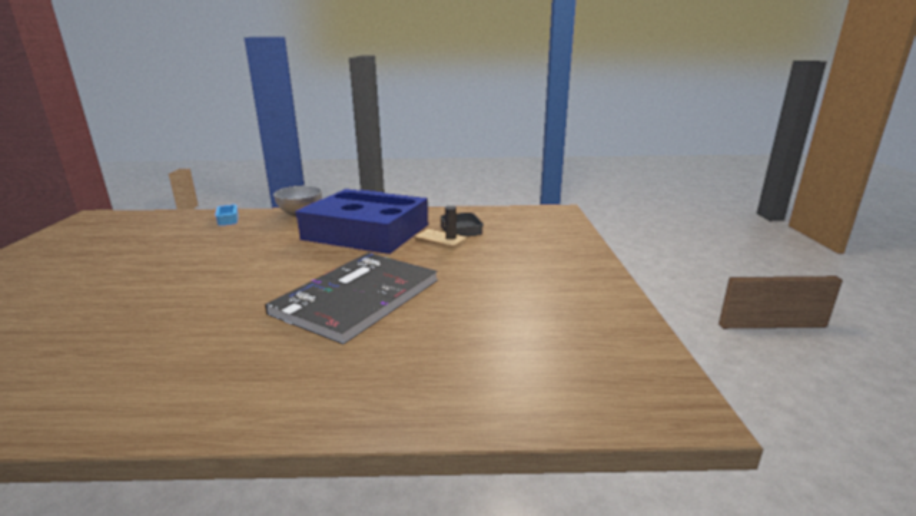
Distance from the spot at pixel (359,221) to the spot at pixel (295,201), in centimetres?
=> 22.3
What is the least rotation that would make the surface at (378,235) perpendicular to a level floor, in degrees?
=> 0
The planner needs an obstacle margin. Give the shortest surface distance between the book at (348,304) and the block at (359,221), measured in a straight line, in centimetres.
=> 3.7
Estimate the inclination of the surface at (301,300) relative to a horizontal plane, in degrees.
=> 0
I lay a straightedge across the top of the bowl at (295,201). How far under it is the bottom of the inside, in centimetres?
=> 4.8
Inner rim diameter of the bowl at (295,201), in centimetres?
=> 9.4
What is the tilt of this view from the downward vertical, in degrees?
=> 66
